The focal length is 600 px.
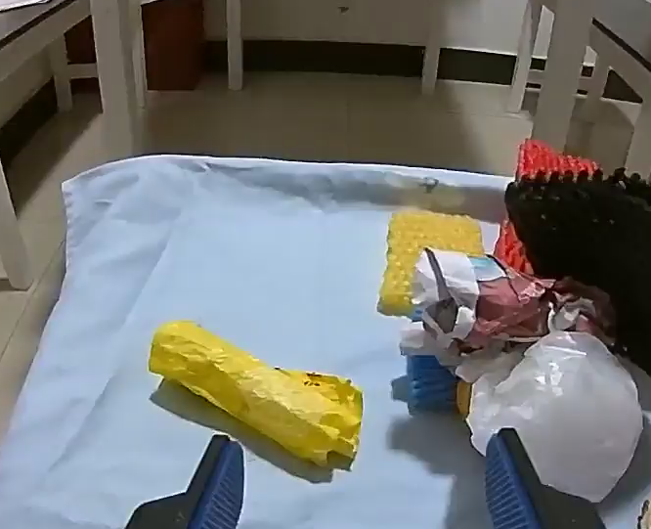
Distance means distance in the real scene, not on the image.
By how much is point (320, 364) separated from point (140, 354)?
85mm

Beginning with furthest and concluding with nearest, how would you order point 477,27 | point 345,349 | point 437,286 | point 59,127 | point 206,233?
point 477,27
point 59,127
point 206,233
point 345,349
point 437,286

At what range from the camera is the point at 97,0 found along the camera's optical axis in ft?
2.19

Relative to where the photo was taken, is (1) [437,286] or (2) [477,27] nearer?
(1) [437,286]

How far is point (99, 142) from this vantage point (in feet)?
4.93

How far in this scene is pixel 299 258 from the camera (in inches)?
13.11

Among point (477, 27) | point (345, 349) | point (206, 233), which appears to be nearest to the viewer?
point (345, 349)

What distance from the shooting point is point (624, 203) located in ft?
0.62

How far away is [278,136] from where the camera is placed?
1.54m

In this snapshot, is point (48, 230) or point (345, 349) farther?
point (48, 230)

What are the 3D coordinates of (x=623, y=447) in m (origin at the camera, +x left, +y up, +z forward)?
(-0.102, -0.062, 0.182)

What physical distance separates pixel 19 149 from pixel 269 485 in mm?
1555

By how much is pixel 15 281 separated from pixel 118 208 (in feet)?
2.70

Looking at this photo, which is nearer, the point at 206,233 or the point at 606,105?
the point at 206,233

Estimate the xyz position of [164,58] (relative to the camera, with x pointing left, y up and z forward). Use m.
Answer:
(0.486, 0.619, 1.692)

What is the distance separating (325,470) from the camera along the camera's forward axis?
0.746 ft

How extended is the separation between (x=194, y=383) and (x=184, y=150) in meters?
1.31

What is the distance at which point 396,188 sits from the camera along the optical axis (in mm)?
369

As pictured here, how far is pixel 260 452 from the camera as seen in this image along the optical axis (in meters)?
0.23

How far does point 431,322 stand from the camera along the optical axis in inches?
8.77

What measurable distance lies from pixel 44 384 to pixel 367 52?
179.2 cm

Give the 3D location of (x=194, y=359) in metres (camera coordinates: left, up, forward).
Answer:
(0.054, -0.038, 0.239)

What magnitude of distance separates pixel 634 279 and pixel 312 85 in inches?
67.17
